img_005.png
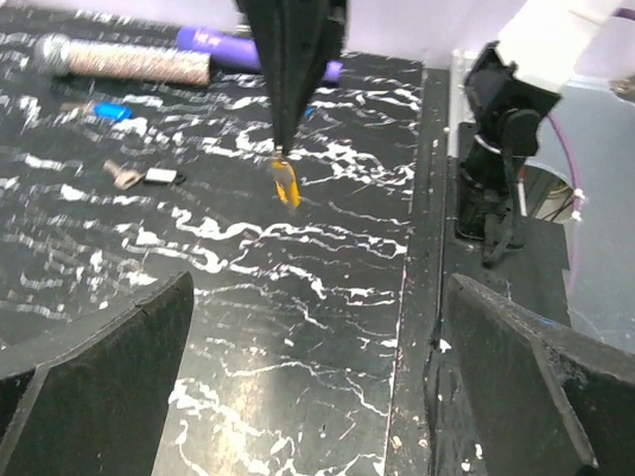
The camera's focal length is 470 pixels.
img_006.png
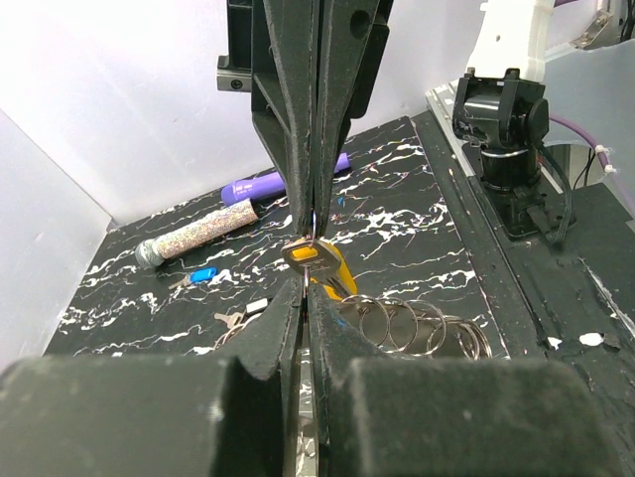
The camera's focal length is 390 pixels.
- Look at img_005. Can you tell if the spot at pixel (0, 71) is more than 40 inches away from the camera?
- no
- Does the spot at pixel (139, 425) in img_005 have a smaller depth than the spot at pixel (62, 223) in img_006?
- yes
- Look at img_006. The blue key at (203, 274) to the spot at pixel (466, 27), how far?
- 23.2 inches
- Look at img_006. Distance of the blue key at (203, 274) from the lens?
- 24.5 inches
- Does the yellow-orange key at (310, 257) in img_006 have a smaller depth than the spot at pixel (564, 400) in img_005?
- no
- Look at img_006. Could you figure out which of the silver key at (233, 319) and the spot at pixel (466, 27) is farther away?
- the spot at pixel (466, 27)
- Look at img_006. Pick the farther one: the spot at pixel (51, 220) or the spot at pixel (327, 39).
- the spot at pixel (51, 220)
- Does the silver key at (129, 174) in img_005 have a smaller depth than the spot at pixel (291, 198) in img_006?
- no
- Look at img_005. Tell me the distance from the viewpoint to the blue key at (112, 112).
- 22.9 inches
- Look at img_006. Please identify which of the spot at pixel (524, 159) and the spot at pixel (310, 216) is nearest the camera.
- the spot at pixel (310, 216)
